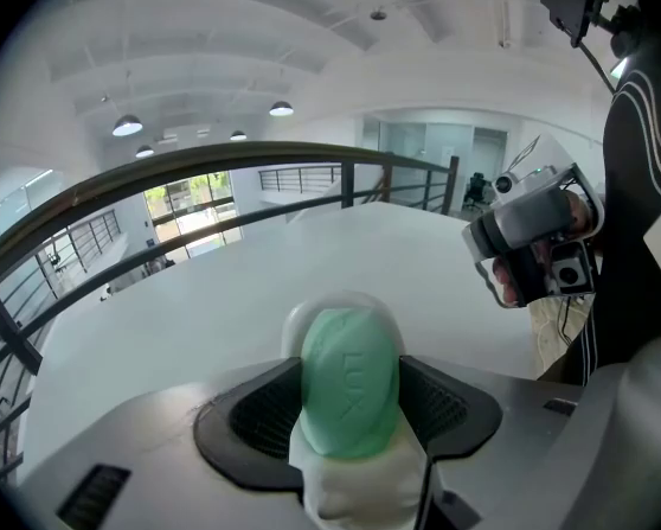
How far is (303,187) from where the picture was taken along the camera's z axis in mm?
6663

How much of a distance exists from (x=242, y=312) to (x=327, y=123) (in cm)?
596.5

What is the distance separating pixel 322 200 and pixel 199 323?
0.76 meters

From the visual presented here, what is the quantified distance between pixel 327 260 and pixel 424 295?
0.673 ft

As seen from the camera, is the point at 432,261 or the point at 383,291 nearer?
the point at 383,291

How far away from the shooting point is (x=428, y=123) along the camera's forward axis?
13.984 ft

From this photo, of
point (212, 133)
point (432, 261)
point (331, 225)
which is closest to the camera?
point (432, 261)

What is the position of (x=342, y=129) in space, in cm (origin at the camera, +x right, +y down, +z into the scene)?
(27.6, -376.1, 434.1)

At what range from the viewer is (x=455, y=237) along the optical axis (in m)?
0.48

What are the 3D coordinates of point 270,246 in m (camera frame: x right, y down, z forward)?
(-0.156, -0.050, 0.460)

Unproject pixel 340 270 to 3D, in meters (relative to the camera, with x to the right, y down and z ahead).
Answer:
(0.019, 0.011, 0.340)

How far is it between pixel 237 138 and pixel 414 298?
25.053 feet

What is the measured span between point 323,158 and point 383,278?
2.250 ft

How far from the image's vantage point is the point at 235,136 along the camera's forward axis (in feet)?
17.15

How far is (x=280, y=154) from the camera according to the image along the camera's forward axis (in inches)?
23.07

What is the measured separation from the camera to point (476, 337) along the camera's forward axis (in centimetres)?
17.8

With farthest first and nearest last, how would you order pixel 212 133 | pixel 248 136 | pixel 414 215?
pixel 248 136 → pixel 212 133 → pixel 414 215

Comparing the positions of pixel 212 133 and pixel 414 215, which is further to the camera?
pixel 212 133

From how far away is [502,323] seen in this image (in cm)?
19.0

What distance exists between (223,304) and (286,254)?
188 mm

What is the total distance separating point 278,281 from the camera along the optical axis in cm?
31.2

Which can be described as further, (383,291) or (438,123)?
(438,123)

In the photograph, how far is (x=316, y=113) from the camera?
4.48 m
